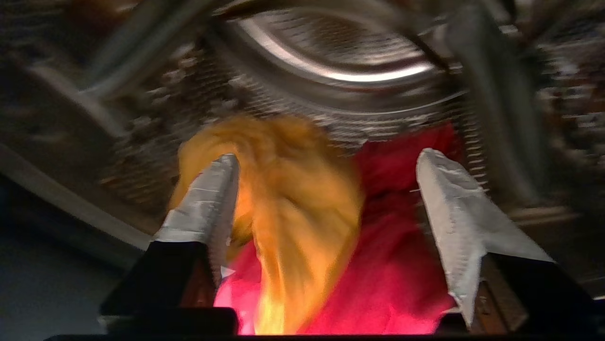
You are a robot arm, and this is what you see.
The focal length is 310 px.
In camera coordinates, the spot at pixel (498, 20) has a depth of 40 cm.
